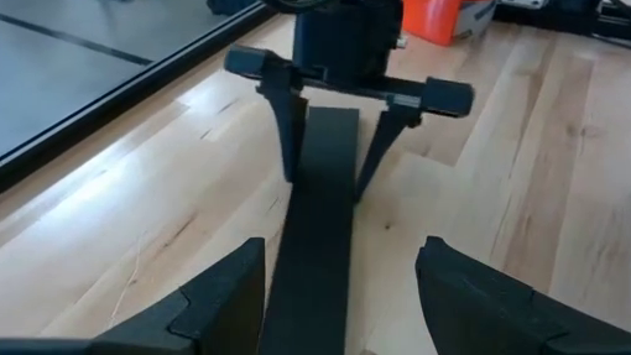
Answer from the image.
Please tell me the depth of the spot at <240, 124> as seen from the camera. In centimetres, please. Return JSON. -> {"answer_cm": 39.8}
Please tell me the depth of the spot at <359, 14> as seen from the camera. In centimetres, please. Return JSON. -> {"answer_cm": 26.0}
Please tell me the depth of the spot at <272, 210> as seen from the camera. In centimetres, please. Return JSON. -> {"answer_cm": 31.3}
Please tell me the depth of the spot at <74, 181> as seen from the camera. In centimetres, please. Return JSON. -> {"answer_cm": 34.0}
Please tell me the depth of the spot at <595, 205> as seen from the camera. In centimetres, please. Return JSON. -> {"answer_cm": 31.3}
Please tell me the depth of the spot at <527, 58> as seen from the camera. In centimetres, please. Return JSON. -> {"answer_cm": 48.6}
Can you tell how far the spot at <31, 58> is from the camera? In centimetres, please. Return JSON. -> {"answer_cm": 260.4}
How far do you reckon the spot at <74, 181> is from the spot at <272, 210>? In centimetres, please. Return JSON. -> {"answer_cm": 17.9}
